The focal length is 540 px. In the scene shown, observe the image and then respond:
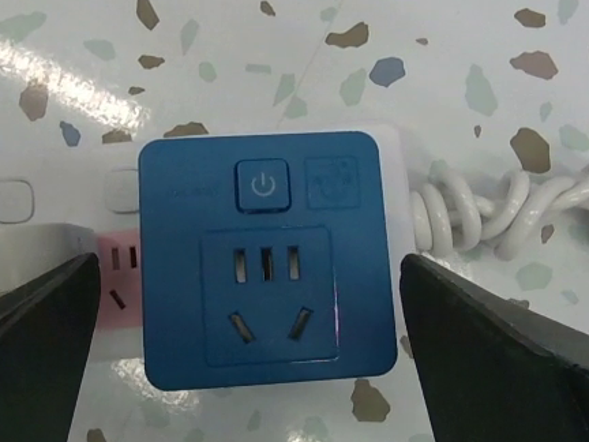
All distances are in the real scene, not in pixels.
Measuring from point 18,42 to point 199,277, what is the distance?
155 mm

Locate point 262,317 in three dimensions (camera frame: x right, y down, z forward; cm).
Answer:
(-0.8, 2.3, 12.8)

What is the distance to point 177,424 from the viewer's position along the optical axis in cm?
21.7

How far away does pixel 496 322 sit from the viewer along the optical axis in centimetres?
9.8

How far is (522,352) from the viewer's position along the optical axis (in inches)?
3.34

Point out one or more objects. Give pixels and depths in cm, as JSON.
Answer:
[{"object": "blue cube", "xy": [270, 257], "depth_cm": 12.9}]

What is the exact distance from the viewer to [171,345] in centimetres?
12.5

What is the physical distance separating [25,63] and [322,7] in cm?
12.8

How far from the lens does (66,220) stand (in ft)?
0.605

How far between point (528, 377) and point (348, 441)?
158mm

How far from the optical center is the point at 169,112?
0.722 ft

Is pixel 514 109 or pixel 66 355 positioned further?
pixel 514 109

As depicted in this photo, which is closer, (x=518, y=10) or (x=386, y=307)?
(x=386, y=307)

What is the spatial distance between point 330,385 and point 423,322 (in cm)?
10.3

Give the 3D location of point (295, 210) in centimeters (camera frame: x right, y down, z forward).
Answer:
(0.0, -0.3, 13.1)

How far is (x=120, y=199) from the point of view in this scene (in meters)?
0.187

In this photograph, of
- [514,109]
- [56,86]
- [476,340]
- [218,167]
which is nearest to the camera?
[476,340]

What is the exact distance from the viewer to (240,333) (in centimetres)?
12.7
